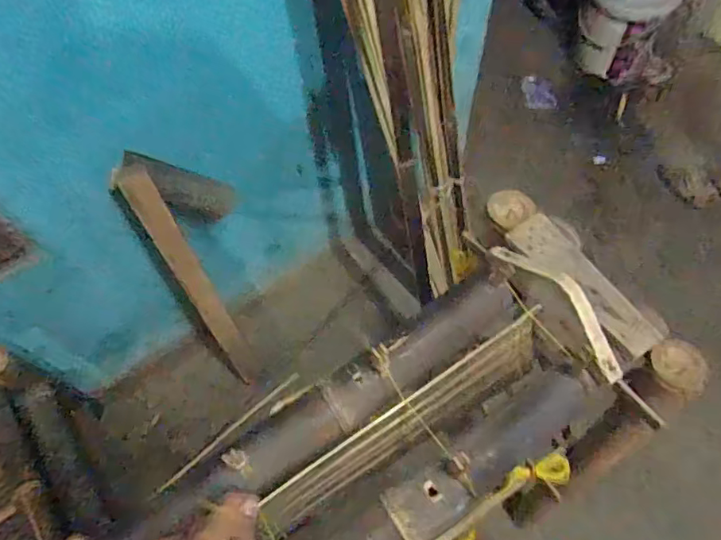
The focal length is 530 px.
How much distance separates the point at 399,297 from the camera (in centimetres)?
165.1

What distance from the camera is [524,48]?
85.83 inches

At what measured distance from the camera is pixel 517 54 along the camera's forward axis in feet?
7.231

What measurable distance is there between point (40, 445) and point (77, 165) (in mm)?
617

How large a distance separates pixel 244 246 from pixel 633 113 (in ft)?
4.775

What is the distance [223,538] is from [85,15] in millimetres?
821

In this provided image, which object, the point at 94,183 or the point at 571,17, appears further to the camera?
the point at 571,17

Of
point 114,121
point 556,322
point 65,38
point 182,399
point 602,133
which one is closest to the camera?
point 556,322

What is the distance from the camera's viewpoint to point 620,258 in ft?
5.845

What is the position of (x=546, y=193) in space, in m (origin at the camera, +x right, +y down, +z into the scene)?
(0.718, -0.296, 2.055)

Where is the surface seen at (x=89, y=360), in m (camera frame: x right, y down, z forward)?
(-0.664, 0.221, 1.304)

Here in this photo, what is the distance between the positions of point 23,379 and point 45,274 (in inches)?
9.84

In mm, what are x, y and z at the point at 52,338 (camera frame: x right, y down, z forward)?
(-694, 155, 1202)

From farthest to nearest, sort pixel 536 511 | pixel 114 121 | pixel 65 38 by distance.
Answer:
pixel 536 511 > pixel 114 121 > pixel 65 38

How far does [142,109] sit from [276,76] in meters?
0.278

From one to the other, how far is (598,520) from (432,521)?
804 mm

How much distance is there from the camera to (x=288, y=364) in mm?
1595

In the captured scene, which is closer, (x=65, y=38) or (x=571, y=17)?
(x=65, y=38)

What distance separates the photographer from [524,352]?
65.6 centimetres

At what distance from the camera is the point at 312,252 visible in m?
1.606

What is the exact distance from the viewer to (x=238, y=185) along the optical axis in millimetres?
1356

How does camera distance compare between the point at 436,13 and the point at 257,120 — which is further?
the point at 257,120

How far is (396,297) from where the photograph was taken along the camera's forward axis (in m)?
1.655
